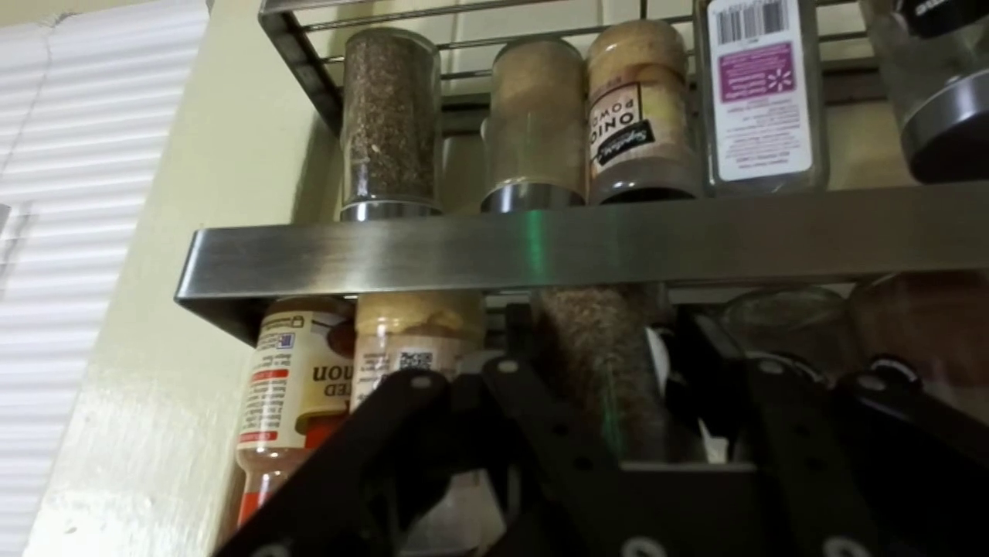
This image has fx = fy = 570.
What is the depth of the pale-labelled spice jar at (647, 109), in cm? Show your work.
True size ≈ 3.9 cm
Edge pixels: (588, 113), (687, 107)
Size in pixels = √((687 − 588)² + (113 − 107)²) = 99 px
Distance from the camera = focal length × true size ÷ size in pixels = 570 × 3.9 ÷ 99 = 22.5 cm
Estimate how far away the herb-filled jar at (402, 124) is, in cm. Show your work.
True size ≈ 4.1 cm
Edge pixels: (343, 123), (439, 126)
Size in pixels = √((439 − 343)² + (126 − 123)²) = 96 px
Distance from the camera = focal length × true size ÷ size in pixels = 570 × 4.1 ÷ 96 = 24.3 cm
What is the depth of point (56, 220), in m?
0.428
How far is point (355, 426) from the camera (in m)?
0.103
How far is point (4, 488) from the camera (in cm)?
34.3
